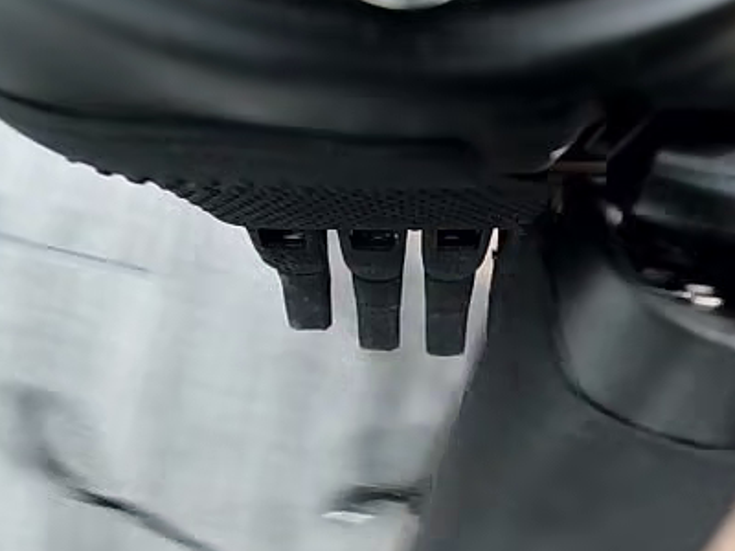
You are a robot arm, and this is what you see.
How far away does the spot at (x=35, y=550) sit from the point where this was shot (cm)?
I'd estimate 52.1 centimetres.
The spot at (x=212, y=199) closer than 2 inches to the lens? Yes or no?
no
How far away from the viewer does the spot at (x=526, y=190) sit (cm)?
6.8 centimetres.
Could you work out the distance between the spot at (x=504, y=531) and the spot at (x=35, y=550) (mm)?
Around 594 millimetres.
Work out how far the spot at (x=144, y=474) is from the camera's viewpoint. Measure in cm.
It's about 54.8 centimetres away.
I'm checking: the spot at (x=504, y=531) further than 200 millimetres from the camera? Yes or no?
no
